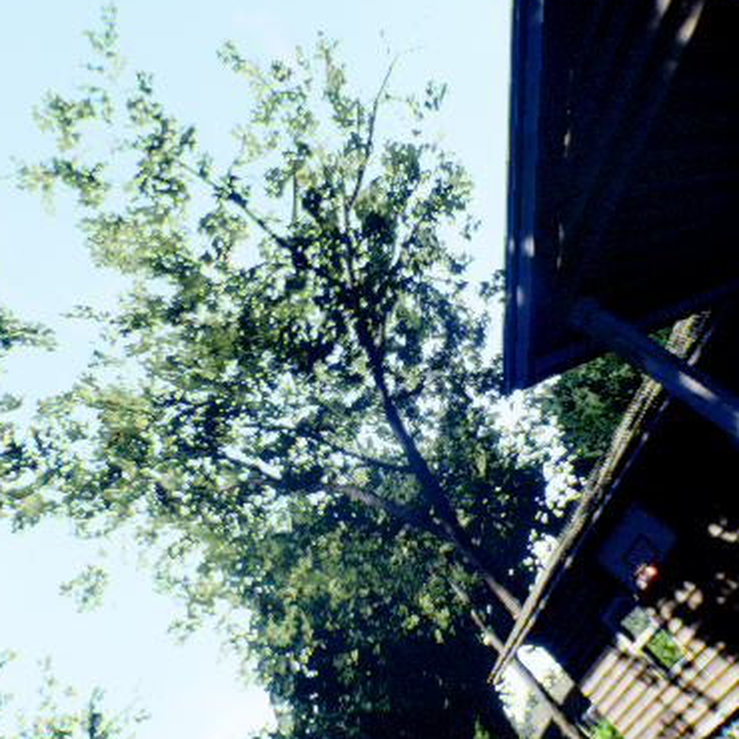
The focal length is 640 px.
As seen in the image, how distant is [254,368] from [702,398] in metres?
14.3

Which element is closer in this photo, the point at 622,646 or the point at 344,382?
the point at 622,646

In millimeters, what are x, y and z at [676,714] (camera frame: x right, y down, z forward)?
(5851, 6569, 11518)

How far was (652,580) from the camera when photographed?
441 inches

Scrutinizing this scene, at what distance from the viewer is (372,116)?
21.4 m

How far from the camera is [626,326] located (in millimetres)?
5061

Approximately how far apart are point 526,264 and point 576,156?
93cm

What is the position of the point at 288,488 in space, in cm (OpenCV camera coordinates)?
(-291, 441, 2379)

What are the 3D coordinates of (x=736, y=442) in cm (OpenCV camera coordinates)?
(566, 112, 936)

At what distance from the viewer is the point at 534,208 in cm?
471

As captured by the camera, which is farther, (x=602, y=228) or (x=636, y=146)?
(x=602, y=228)

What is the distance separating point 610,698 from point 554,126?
1231cm

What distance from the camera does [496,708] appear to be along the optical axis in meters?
49.8

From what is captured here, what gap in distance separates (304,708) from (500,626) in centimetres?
1796

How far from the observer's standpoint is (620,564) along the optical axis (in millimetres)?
11237

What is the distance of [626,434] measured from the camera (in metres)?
11.8

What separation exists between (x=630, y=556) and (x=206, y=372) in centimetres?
1298

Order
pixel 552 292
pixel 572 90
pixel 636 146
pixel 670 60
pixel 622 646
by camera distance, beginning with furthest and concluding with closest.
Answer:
1. pixel 622 646
2. pixel 552 292
3. pixel 572 90
4. pixel 636 146
5. pixel 670 60

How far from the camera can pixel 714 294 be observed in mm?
7282

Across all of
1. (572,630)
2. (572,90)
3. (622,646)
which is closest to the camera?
(572,90)

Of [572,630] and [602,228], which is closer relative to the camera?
[602,228]

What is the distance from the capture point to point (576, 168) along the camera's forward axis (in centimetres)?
493

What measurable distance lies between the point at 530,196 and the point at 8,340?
50.0 feet
